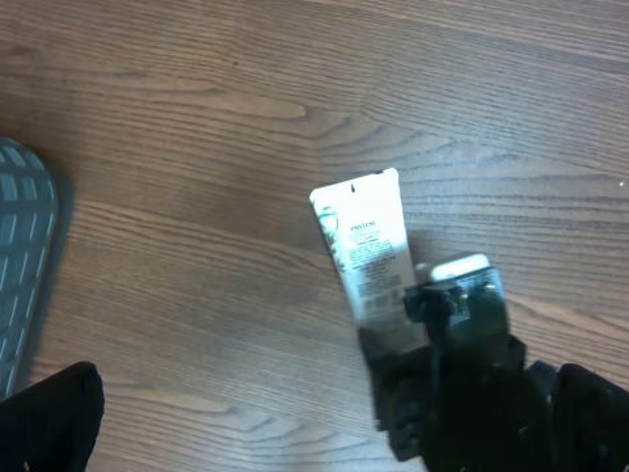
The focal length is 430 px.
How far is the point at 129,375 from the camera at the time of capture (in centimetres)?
41.3

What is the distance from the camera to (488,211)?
1.211 ft

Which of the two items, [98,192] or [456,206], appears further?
[98,192]

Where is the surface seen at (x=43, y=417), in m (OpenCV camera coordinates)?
(-0.049, 0.033, 0.077)

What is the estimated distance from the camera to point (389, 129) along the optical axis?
0.370 m

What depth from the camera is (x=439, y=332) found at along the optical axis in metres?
0.251

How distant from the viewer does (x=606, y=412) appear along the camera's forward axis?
71mm

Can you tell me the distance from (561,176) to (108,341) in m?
0.443

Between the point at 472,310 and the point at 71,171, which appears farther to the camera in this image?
the point at 71,171

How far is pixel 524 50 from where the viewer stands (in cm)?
35.4

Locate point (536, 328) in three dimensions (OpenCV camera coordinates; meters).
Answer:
(0.198, 0.083, 0.375)

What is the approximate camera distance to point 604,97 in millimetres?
352

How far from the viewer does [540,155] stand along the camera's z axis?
0.361 m

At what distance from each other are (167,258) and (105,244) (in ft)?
0.201

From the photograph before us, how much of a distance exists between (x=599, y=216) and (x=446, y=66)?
18.6 centimetres

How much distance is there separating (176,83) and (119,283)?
193 mm

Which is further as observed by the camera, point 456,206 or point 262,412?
point 262,412

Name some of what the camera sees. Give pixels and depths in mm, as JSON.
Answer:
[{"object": "tube", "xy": [364, 249], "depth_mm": 372}]
